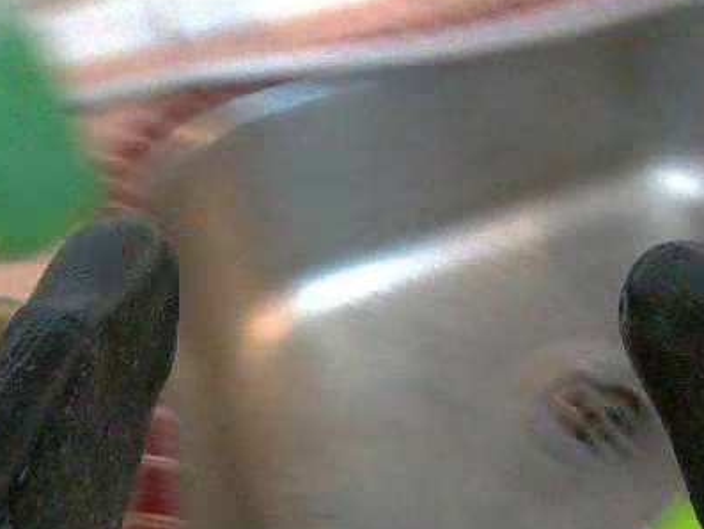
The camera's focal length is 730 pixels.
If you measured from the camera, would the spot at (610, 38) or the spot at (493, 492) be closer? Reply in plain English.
the spot at (493, 492)
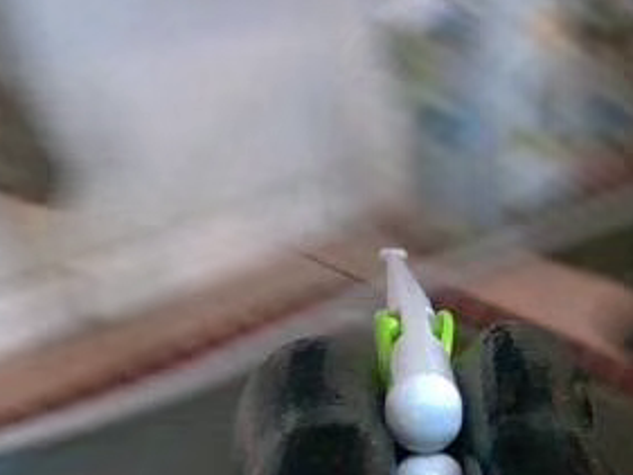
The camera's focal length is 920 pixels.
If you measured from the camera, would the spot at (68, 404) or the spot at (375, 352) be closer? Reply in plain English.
the spot at (375, 352)
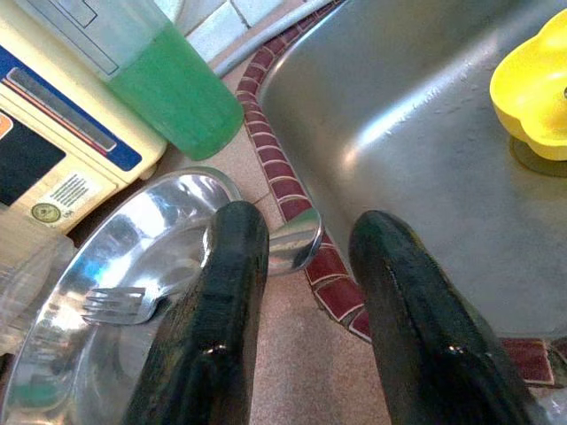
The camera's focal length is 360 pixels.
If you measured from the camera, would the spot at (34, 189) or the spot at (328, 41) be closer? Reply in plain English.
the spot at (34, 189)
